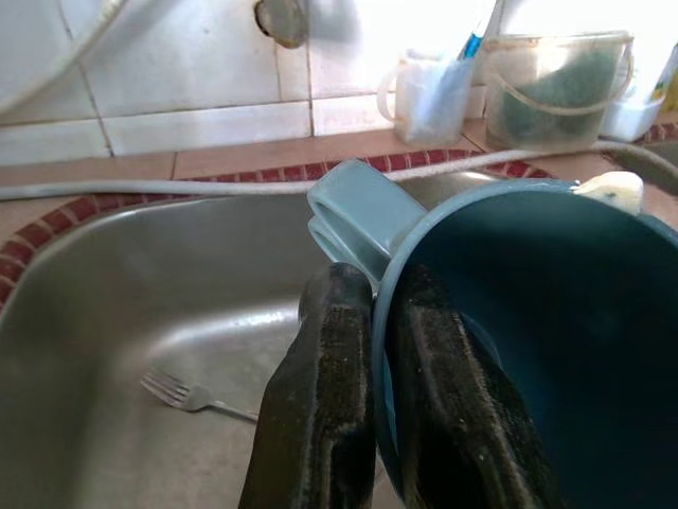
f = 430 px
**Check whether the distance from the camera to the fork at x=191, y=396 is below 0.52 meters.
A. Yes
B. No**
A

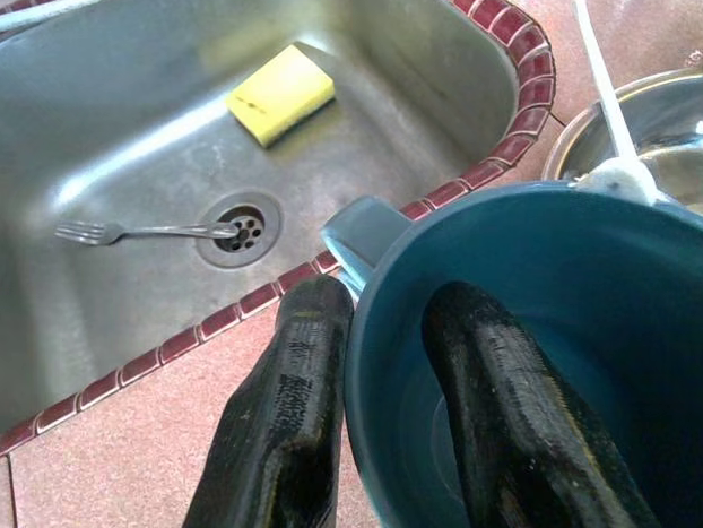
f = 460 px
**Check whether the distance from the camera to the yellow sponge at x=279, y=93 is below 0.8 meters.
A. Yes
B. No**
A

